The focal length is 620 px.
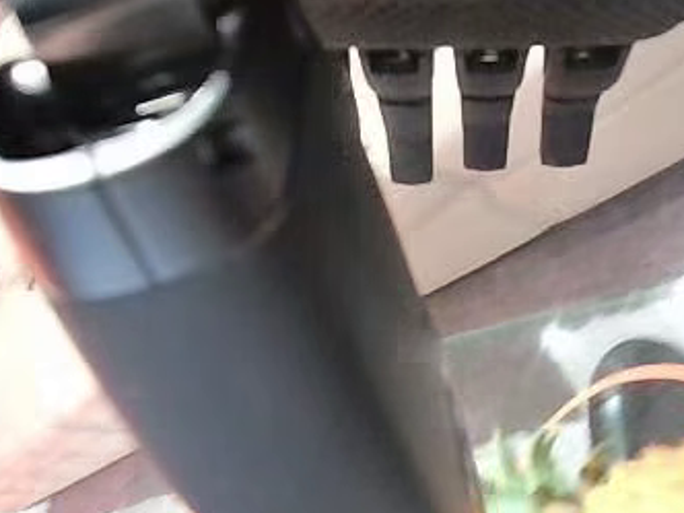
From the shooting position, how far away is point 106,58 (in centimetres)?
5.8

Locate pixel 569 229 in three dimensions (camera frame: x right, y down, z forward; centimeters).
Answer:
(28.1, -3.4, 73.8)

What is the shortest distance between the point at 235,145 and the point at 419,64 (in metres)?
0.07

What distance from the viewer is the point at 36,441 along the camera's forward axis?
4.299 ft

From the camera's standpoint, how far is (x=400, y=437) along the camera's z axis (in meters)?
0.07

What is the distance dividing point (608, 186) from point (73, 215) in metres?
0.61

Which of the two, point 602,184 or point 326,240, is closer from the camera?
point 326,240

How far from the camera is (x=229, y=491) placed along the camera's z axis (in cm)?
6.6

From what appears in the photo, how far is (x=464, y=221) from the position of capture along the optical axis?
655 mm

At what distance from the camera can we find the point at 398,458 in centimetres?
6.9

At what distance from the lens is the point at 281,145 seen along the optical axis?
0.05 m

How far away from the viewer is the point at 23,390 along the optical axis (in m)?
1.40

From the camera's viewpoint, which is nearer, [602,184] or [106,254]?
[106,254]

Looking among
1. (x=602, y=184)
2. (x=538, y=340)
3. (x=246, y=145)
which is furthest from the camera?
(x=602, y=184)

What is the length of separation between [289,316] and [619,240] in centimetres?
70.5

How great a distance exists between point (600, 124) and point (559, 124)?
42.3 cm

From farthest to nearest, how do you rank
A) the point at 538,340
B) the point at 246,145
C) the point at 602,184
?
the point at 602,184 > the point at 538,340 > the point at 246,145

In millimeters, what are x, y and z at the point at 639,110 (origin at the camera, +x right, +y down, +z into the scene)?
(254, -126, 497)

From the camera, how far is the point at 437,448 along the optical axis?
2.95 inches

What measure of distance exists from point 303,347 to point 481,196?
582mm

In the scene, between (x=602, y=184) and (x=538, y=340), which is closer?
(x=538, y=340)

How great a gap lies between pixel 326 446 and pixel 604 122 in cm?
52.3

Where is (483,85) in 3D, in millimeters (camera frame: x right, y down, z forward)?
(30, -37, 127)
